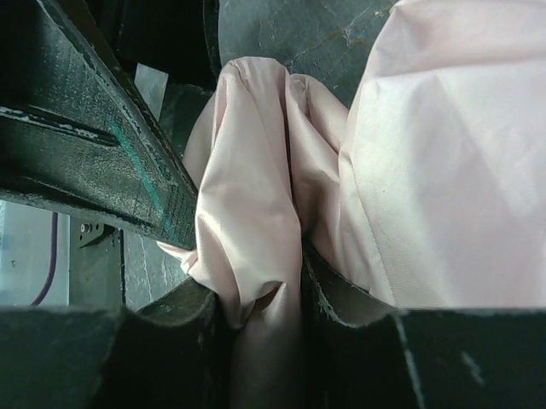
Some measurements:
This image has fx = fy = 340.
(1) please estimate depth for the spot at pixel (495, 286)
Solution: 0.098 m
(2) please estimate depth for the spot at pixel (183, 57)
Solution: 0.178 m
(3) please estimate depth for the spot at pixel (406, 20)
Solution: 0.121 m
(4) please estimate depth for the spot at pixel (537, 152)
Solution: 0.095 m
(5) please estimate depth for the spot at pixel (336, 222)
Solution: 0.113 m
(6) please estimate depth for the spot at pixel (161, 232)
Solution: 0.095 m
